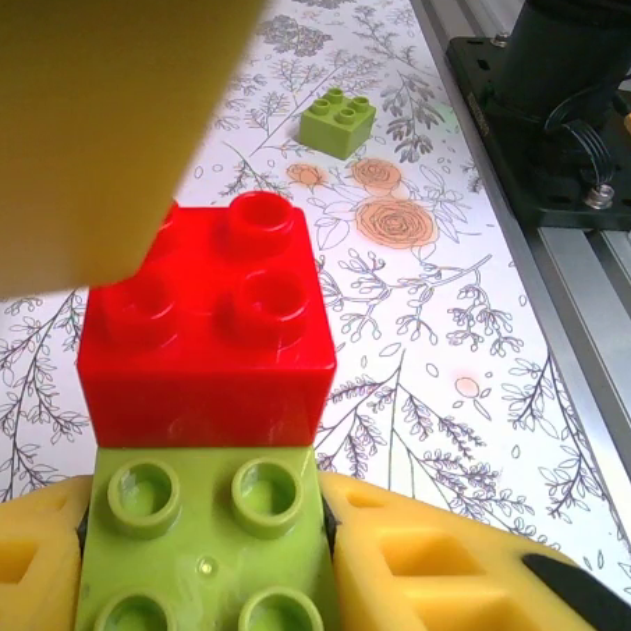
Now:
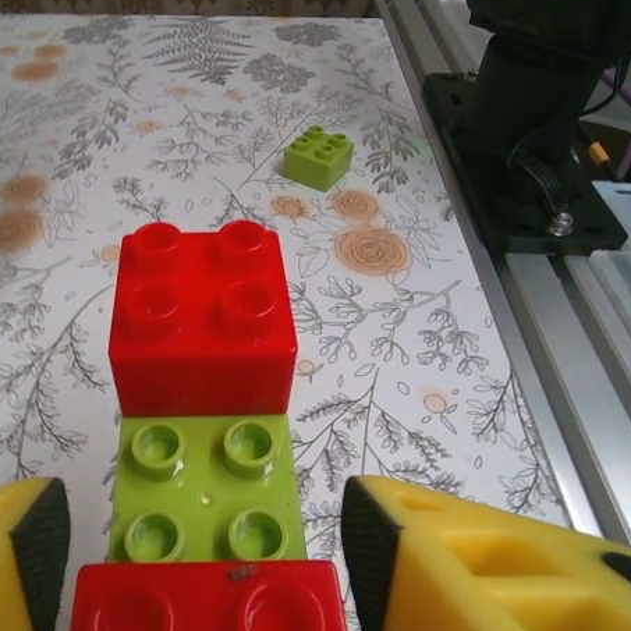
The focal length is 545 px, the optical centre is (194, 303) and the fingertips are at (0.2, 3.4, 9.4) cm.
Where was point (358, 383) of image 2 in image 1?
[383, 364]
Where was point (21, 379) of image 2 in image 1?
[17, 355]
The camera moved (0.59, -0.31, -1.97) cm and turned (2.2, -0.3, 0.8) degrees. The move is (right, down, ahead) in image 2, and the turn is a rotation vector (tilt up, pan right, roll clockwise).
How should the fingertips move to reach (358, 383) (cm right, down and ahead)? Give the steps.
Match in image 1: (383, 364)
Lens distortion: small
Corrected for the turn = (383, 364) rotated by (-2.2, 0.3, -0.8) degrees = (388, 383)
Parallax in x = 388 - 358 = 30 px
Pixels from centre = 388 - 194 = 194 px
Depth = (focal length · move right - pixels from centre · move ahead) / parallax = (545 · 0.59 - 194 · (-1.97)) / 30 = (321.55 - (-382.18)) / 30 = 703.73 / 30 = 23.5 cm
Right of the camera = (x - centre x) · depth / focal length = (358 - 194) · 23.5 / 545 = 7.1 cm
Down from the camera = (y - centre y) · depth / focal length = (383 - 303) · 23.5 / 545 = 3.4 cm
Offset = (right, down, depth) - fingertips = (7.1, 3.4, 23.5) - (0.2, 3.4, 9.4) = (6.9, 0.0, 14.1) cm
Between the fingers? no
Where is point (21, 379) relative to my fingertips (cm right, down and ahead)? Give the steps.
Match in image 1: (17, 355)
Lens distortion: small
Corrected for the turn = (17, 355) rotated by (-2.2, 0.3, -0.8) degrees = (20, 379)
Parallax in x = 20 - 21 = -1 px, too small to triangulate
Depth by eye ≈ 23.8 cm
Right of the camera = (x - centre x) · depth / focal length = (21 - 194) · 23.8 / 545 = -7.6 cm
Down from the camera = (y - centre y) · depth / focal length = (379 - 303) · 23.8 / 545 = 3.3 cm
Offset = (right, down, depth) - fingertips = (-7.6, 3.3, 23.8) - (0.2, 3.4, 9.4) = (-7.8, -0.1, 14.4) cm
Between the fingers? no
